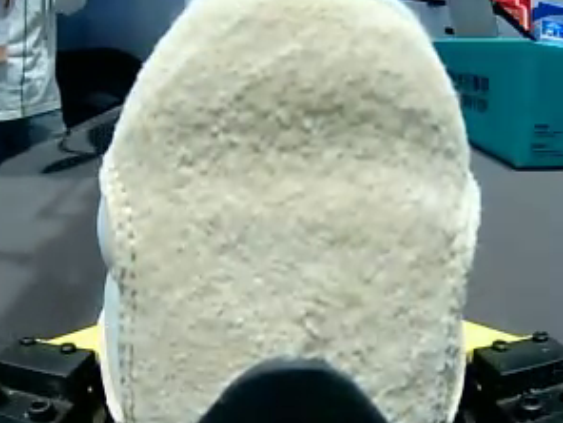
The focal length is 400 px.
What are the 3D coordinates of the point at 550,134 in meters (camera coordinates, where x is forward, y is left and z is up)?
(0.368, -0.297, 0.078)

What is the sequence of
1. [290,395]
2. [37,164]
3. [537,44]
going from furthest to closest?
1. [37,164]
2. [537,44]
3. [290,395]

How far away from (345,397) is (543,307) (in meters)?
0.17

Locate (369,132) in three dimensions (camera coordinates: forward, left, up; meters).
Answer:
(0.059, -0.013, 0.012)

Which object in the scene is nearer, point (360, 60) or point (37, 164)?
point (360, 60)

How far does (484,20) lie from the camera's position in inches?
28.46

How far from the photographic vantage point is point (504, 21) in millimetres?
2419

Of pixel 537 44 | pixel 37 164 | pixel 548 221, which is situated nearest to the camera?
pixel 548 221

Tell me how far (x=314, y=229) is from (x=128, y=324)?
0.108ft

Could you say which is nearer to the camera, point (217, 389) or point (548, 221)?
point (217, 389)

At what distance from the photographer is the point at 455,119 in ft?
0.20

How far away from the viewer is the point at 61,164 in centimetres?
41.5

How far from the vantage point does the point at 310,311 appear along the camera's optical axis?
5.8cm

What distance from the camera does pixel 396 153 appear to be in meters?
0.06

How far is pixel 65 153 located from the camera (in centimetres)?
46.8

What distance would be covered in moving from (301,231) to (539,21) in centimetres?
740.3

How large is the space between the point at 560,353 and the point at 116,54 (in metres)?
2.77

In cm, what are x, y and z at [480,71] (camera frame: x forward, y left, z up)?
(44.3, -25.2, 17.2)

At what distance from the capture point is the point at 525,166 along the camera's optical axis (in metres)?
0.38

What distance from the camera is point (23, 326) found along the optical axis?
16.0 centimetres

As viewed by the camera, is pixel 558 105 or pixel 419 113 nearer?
pixel 419 113

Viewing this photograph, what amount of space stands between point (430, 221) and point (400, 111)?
1.8 centimetres

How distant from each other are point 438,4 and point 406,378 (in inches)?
113.49
